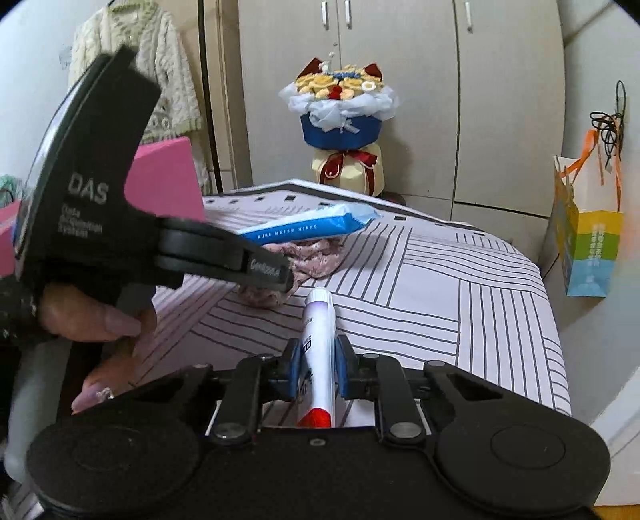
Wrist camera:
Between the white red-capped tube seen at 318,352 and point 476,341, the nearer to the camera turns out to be the white red-capped tube seen at 318,352.
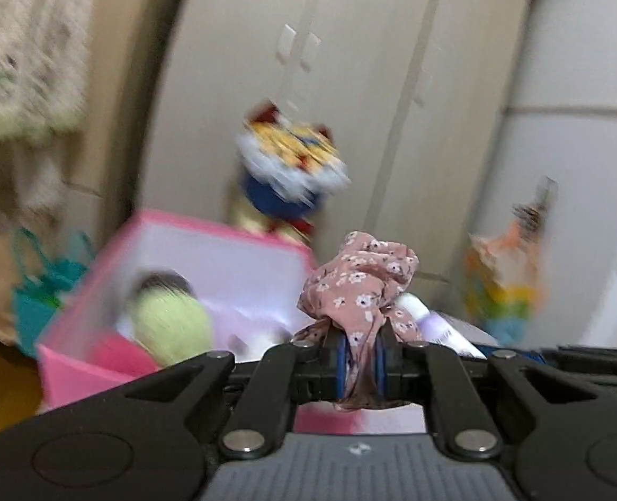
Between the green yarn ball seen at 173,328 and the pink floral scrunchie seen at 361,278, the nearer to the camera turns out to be the pink floral scrunchie.
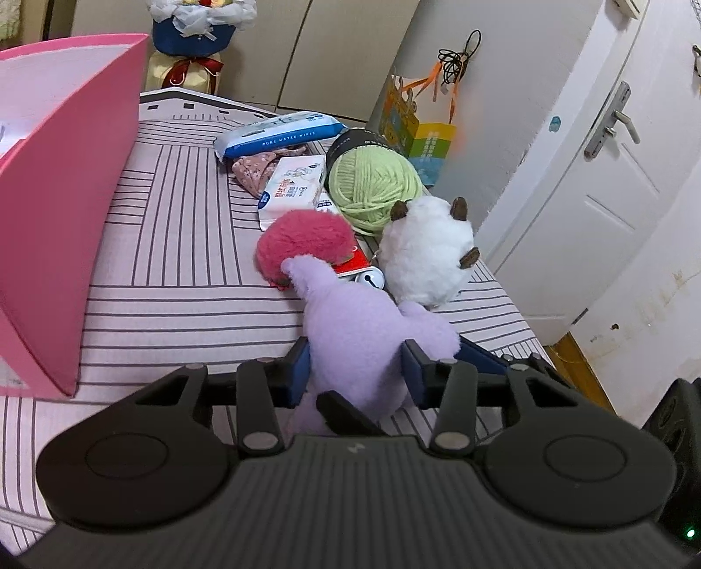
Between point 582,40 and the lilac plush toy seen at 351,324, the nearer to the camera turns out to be the lilac plush toy seen at 351,324.
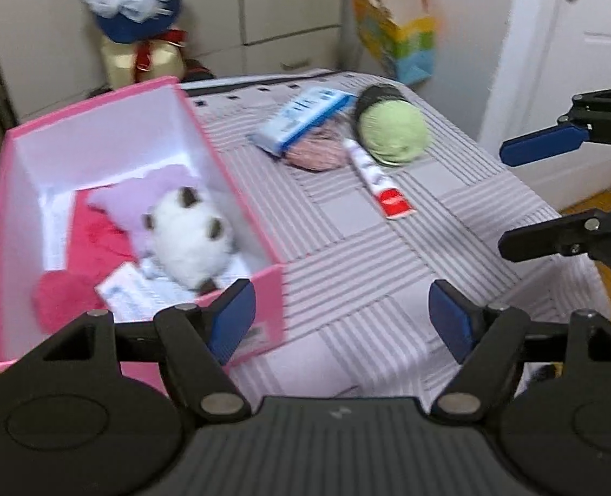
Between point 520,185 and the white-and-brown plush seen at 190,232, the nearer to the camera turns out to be the white-and-brown plush seen at 190,232.
